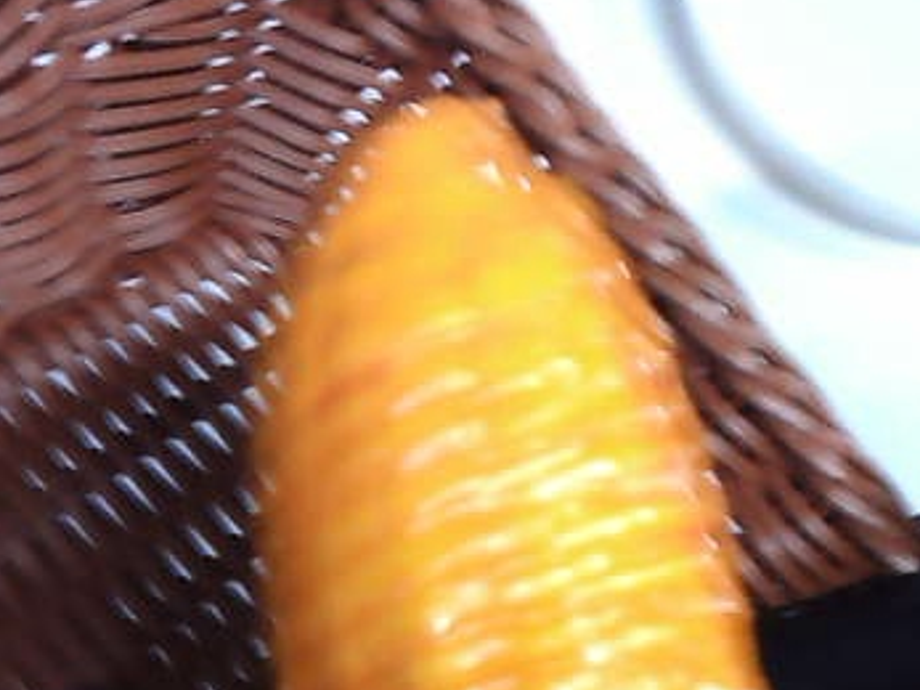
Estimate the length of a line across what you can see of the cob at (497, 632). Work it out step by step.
Physical size ≈ 4.6 cm
Edge pixels: (280, 669), (741, 591)
Size in the image = √((741 − 280)² + (669 − 591)²) = 468 px
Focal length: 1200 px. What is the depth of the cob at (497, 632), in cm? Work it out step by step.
Depth = focal length × physical size / size in the image = 1200 × 4.6 / 468 = 11.8 cm
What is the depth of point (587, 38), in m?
0.457
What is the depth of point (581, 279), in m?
0.121
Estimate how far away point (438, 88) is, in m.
0.245
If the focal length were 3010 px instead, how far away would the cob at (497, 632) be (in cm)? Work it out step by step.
Depth = focal length × physical size / size in the image = 3010 × 4.6 / 468 = 29.6 cm
